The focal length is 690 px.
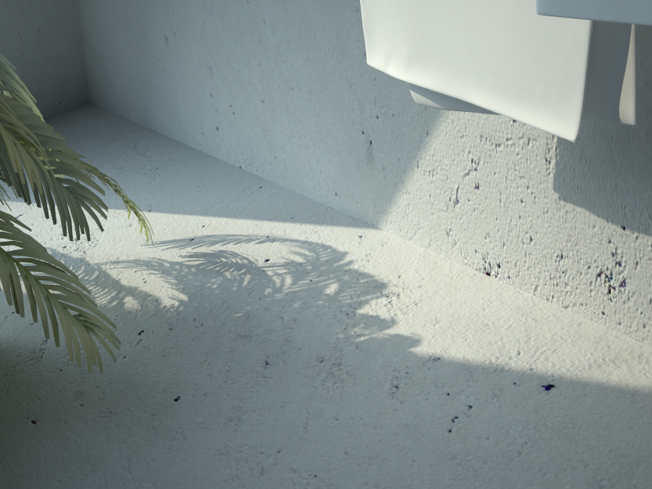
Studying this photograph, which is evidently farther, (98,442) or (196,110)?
(196,110)

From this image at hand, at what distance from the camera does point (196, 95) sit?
2.20m

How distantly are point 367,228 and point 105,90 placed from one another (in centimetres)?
162

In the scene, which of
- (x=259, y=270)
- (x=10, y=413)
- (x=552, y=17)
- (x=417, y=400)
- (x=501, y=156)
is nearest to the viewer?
(x=552, y=17)

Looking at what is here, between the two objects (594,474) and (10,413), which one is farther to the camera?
(10,413)

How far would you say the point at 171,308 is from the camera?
62.4 inches

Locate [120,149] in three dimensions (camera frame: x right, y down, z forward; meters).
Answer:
(-0.74, -0.34, 2.53)

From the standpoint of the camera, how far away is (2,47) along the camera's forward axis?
8.46 ft

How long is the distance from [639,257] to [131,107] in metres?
2.10

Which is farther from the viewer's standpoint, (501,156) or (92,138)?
(92,138)

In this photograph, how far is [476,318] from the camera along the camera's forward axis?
1.35 meters

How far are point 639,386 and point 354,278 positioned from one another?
64cm

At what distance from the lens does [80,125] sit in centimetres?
285

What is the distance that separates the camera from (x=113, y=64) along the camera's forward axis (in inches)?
104

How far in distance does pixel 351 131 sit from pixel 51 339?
0.83 metres

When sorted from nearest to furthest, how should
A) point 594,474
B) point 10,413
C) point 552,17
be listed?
point 552,17
point 594,474
point 10,413

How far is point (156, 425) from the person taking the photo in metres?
1.27

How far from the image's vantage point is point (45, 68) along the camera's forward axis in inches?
110

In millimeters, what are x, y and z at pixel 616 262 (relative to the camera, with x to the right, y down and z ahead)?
(498, 31, 1174)

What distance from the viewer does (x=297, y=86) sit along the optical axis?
1.72 meters

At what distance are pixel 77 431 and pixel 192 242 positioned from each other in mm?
653

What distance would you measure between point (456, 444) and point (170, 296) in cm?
81

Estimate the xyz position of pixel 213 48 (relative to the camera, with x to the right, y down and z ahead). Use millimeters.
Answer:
(-314, -546, 1972)
